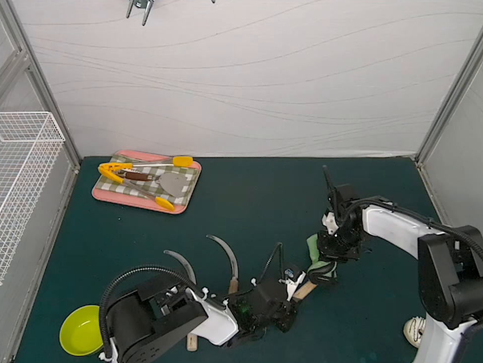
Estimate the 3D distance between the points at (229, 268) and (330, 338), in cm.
30.3
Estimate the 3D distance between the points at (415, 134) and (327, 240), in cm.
58.7
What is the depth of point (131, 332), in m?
0.488
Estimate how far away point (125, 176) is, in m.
1.159
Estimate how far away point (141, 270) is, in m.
0.497
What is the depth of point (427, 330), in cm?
60.3
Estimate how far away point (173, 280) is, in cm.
53.9
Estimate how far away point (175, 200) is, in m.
1.112
